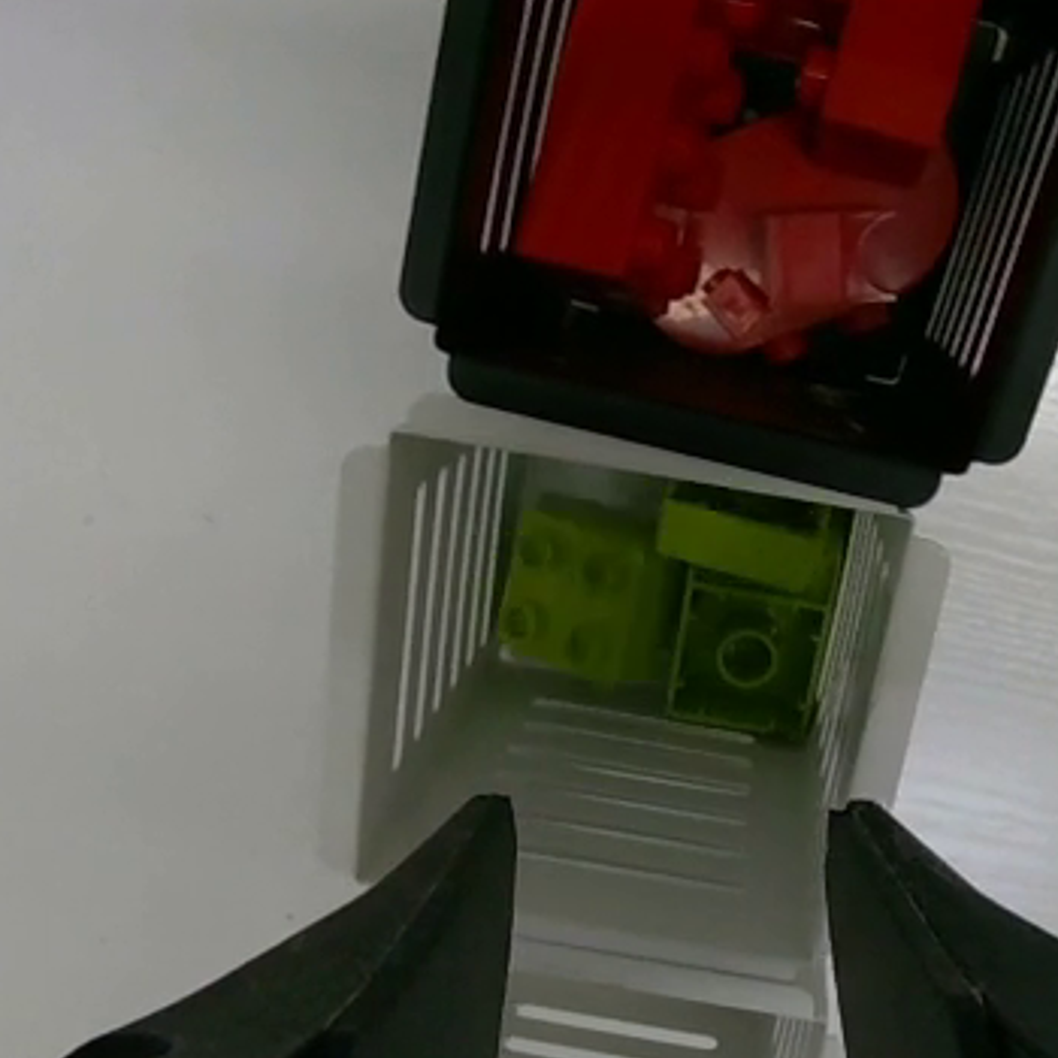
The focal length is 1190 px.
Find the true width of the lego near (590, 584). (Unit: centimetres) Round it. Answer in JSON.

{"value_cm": 4}

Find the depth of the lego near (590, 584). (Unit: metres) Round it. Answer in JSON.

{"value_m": 0.26}

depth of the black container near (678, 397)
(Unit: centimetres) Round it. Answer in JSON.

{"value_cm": 17}

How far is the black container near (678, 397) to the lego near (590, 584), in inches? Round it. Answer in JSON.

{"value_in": 4}

